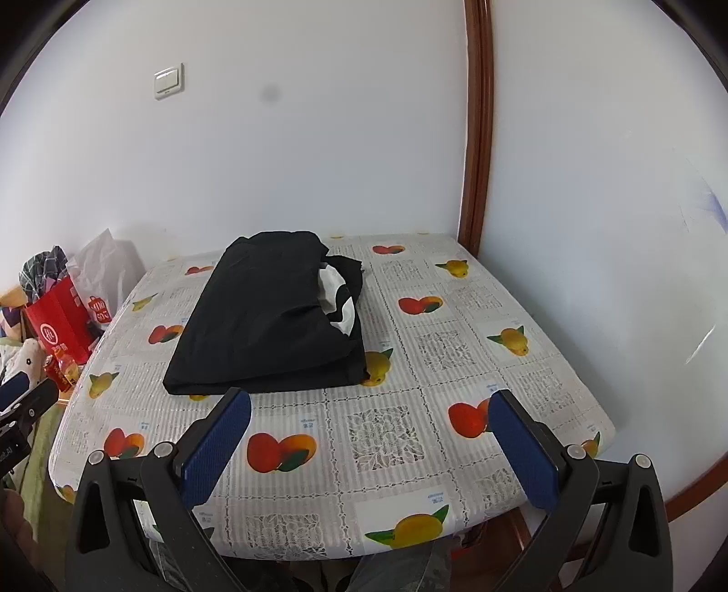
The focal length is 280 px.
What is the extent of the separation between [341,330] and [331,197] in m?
0.47

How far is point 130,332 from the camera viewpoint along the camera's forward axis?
0.43 m

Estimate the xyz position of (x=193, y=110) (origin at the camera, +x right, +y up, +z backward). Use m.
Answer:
(-0.422, 0.477, -0.447)

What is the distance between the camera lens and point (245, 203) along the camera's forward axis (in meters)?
0.64

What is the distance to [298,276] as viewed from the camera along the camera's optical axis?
1.446ft

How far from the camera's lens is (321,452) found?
282 mm

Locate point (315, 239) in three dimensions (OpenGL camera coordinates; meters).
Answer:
(-0.106, 0.140, -0.546)

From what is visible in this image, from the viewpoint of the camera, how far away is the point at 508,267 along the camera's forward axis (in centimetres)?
65.0

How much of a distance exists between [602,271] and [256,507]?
610 millimetres

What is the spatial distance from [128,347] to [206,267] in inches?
11.97

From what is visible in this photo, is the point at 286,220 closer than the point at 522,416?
No

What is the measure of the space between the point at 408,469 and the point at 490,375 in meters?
0.18

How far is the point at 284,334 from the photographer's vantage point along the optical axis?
33.7cm

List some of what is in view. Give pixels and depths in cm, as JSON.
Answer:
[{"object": "layers", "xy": [335, 292], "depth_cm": 40.8}]

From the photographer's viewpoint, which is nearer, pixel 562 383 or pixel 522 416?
pixel 522 416

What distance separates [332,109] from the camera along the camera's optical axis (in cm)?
53.4

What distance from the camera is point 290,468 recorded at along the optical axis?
264 millimetres

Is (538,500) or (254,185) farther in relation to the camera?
(254,185)
